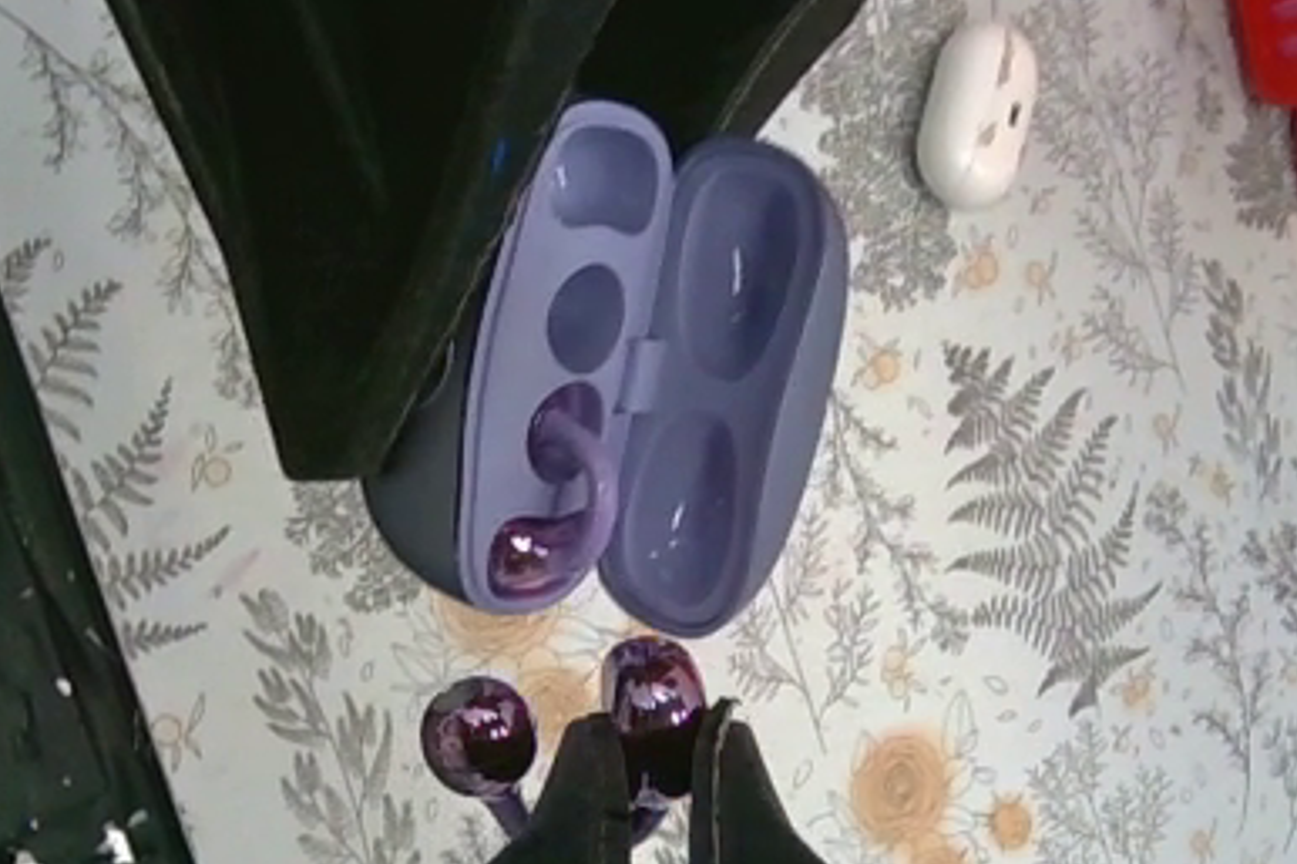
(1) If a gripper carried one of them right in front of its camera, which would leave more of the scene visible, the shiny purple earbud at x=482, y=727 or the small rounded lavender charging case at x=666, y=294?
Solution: The shiny purple earbud.
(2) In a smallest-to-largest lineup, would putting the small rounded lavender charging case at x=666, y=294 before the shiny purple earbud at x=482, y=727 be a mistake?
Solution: Yes.
